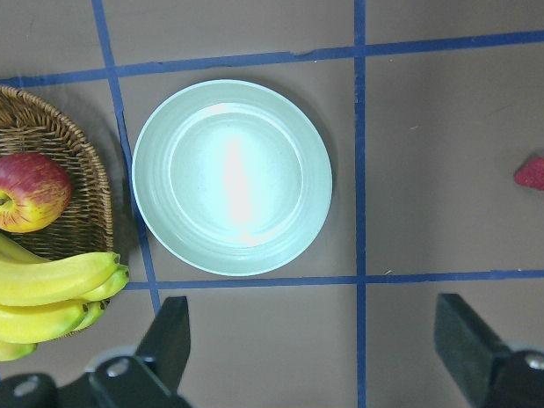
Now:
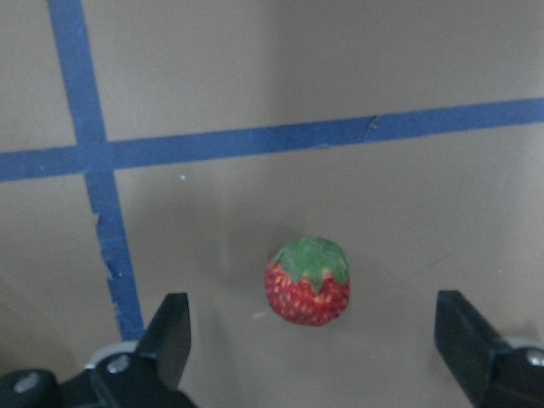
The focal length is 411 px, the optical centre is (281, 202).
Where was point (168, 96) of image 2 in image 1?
[390, 27]
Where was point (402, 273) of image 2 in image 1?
[483, 113]
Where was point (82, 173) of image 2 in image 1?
[353, 57]
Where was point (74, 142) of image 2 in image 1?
[353, 44]
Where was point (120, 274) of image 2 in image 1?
[360, 101]
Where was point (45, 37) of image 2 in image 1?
[350, 5]
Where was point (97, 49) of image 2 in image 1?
[367, 9]
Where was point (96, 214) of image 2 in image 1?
[355, 74]
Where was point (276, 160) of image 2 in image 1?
[429, 54]
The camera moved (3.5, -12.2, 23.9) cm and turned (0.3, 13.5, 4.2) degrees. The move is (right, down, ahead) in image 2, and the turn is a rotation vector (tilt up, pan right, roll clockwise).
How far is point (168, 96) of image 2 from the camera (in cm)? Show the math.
Match in image 1: (390, 27)
Lens distortion: small
Corrected for the turn = (390, 27) rotated by (-0.3, -13.5, -4.2) degrees = (278, 31)
Shift in x = 278 − 168 = 110 px
Pixels from centre = 278 − 281 = -3 px
Depth = (focal length × move right − pixels from centre × move ahead) ÷ shift = (411 × 3.5 − (-3) × 23.9) ÷ 110 = (1438.5 − (-71.7)) ÷ 110 = 1510.2 ÷ 110 = 13.7 cm
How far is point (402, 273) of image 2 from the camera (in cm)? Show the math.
Match in image 1: (483, 113)
Lens distortion: small
Corrected for the turn = (483, 113) rotated by (-0.3, -13.5, -4.2) degrees = (367, 112)
Shift in y = 112 − 273 = -161 px
Pixels from centre = 112 − 202 = -90 px
Depth = (focal length × move down − pixels from centre × move ahead) ÷ shift = (411 × (-12.2) − (-90) × 23.9) ÷ (-161) = (-5014.2 − (-2151)) ÷ (-161) = -2863.2 ÷ (-161) = 17.8 cm
